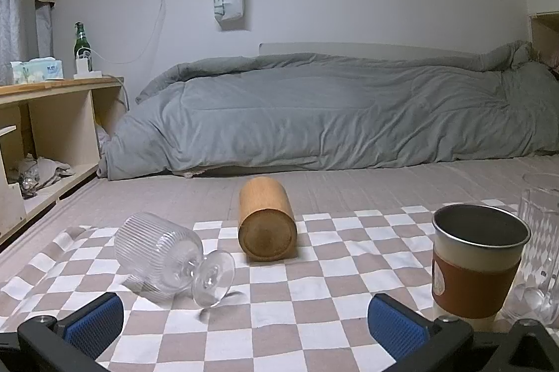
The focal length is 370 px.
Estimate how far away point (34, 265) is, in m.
0.50
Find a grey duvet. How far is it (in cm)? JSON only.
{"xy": [291, 110], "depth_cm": 110.3}
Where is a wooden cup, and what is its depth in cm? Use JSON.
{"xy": [267, 227], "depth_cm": 42.5}
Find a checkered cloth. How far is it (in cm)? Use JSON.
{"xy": [289, 332], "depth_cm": 31.0}
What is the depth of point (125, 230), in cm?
38.7
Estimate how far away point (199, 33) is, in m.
1.35
